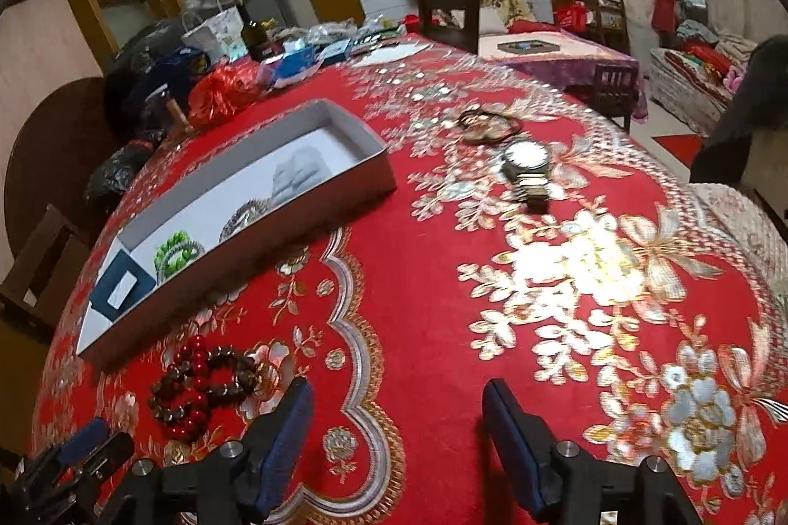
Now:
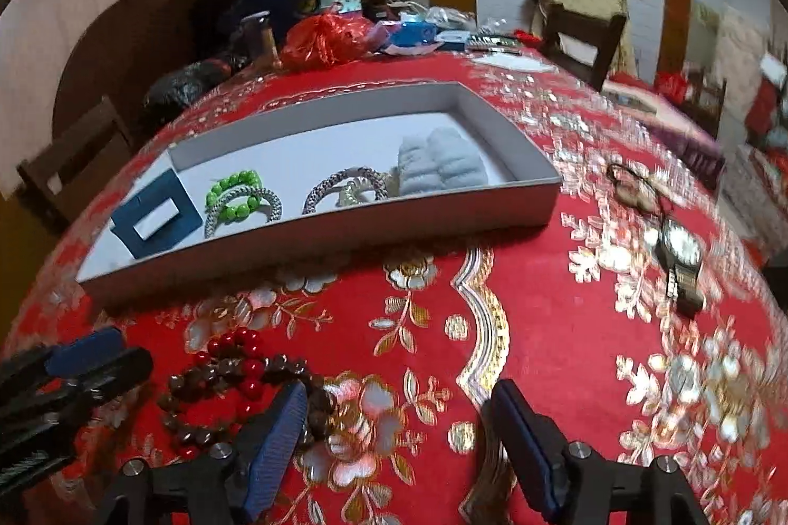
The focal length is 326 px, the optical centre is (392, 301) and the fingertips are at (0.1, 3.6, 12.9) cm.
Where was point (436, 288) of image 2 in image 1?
[310, 266]
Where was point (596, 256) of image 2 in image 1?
[438, 196]
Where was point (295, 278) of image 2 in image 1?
[221, 295]
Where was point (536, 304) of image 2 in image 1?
[386, 250]
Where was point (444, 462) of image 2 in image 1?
[326, 379]
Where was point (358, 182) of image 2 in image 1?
[251, 213]
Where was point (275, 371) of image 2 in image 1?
[215, 358]
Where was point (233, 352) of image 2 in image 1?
[189, 355]
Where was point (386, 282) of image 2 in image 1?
[278, 275]
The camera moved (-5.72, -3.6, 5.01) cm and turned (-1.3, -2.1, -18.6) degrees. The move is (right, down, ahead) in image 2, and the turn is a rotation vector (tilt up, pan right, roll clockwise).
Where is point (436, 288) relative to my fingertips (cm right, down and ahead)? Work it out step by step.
Match in image 1: (310, 266)
Lens distortion: small
Corrected for the turn = (310, 266) rotated by (1.3, 2.1, 18.6) degrees = (339, 237)
Parallax in x = 339 - 436 = -97 px
Pixels from centre = 339 - 392 = -53 px
Depth = (focal length · move right - pixels from centre · move ahead) / parallax = (326 · (-5.72) - (-53) · 5.01) / (-97) = (-1864.72 - (-265.53)) / (-97) = -1599.19 / (-97) = 16.5 cm
Right of the camera = (x - centre x) · depth / focal length = (436 - 392) · 16.5 / 326 = 2.2 cm
Down from the camera = (y - centre y) · depth / focal length = (288 - 301) · 16.5 / 326 = -0.7 cm
From the fingertips = (right, down, depth) - fingertips = (2.2, -0.7, 16.5) - (0.1, 3.6, 12.9) = (2.1, -4.3, 3.6) cm
Is that point where the fingertips would close? no
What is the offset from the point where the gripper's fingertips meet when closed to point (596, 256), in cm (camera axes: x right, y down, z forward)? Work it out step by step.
Match in image 1: (438, 196)
Lens distortion: too large to triangulate
Depth ≈ 16.4 cm
Right of the camera ≈ 12.0 cm
Down from the camera ≈ -2.7 cm
From the fingertips = (right, down, depth) - fingertips = (12.0, -2.7, 16.4) - (0.1, 3.6, 12.9) = (11.9, -6.3, 3.5) cm
Is that point where the fingertips would close? no
